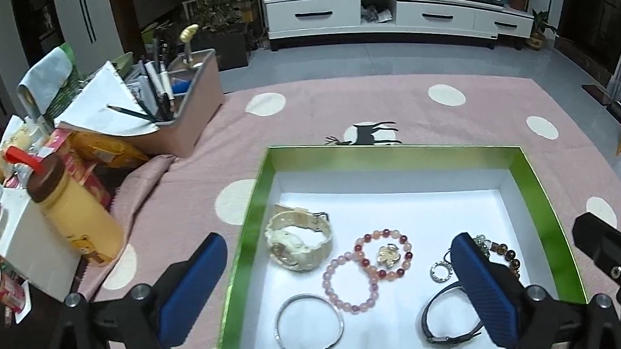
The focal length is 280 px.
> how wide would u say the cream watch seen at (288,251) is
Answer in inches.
I'd put it at 2.4 inches.
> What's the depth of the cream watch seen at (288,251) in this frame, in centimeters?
22.3 centimeters.
